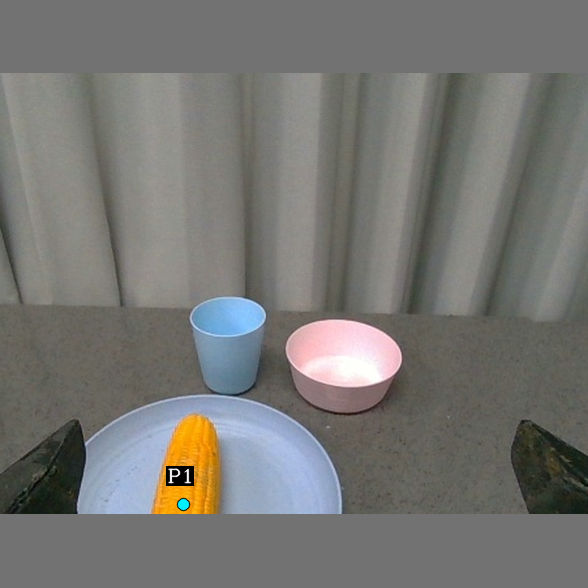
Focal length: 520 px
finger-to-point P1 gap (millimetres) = 293
